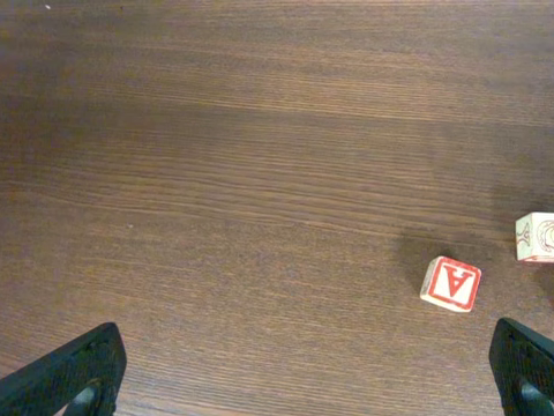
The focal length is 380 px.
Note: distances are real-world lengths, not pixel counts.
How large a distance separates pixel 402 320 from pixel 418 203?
94 millimetres

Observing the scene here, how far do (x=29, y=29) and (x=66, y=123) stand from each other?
136mm

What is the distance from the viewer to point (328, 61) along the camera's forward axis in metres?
0.351

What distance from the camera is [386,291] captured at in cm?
28.4

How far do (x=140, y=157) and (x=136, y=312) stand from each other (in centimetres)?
14.0

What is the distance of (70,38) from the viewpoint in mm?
419

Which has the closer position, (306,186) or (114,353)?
(114,353)

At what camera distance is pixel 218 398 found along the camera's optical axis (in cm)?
28.6

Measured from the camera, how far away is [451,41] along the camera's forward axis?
33.2 centimetres

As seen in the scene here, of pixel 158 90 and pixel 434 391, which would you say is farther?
pixel 158 90

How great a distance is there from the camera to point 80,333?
12.68 inches

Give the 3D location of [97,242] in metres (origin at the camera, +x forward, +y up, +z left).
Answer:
(0.343, -0.030, 0.157)

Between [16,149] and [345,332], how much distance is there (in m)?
0.360

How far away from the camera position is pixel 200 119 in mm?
360

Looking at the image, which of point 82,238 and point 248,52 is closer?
point 82,238

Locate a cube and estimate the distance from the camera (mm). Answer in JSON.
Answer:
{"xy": [451, 284], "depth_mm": 246}

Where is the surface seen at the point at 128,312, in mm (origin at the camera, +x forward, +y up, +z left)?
(319, -86, 121)

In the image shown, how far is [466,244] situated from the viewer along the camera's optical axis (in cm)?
28.1
